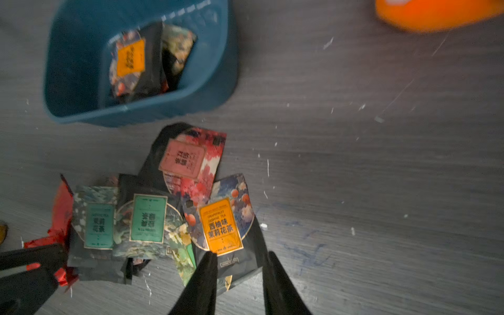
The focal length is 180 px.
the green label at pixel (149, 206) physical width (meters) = 0.037
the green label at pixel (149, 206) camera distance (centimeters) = 20.2
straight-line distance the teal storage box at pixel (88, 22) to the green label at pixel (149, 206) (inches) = 10.0
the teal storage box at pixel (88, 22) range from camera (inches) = 9.6
